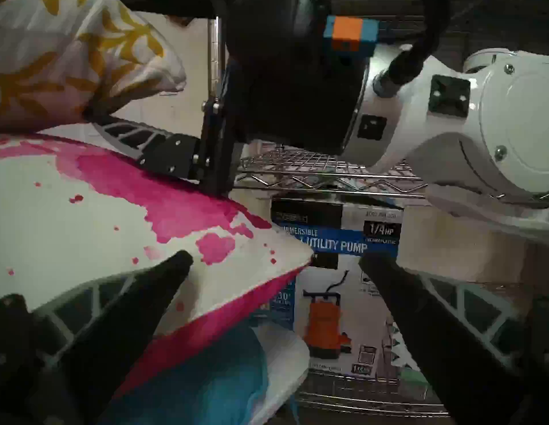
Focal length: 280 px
<question>Which of the surface at (234, 294) or the surface at (108, 316) is the shorter distance from the camera?
A) the surface at (108, 316)
B) the surface at (234, 294)</question>
<answer>A) the surface at (108, 316)</answer>
<question>I'd like the distance from the camera to the surface at (459, 56).
A) 124.6 in
B) 47.3 in
C) 76.7 in
D) 29.1 in</question>
<answer>D) 29.1 in</answer>
<question>In this picture, how far from the camera is the surface at (112, 136)?
A) 4.3 in
B) 9.4 in
C) 6.3 in
D) 2.9 in</question>
<answer>C) 6.3 in</answer>
<question>the depth at the surface at (231, 253)?
A) 4.1 in
B) 2.0 in
C) 5.8 in
D) 2.9 in</question>
<answer>C) 5.8 in</answer>
<question>Do you think the surface at (313, 272) or the surface at (167, 23) is closer to the camera?
A) the surface at (313, 272)
B) the surface at (167, 23)</question>
<answer>A) the surface at (313, 272)</answer>
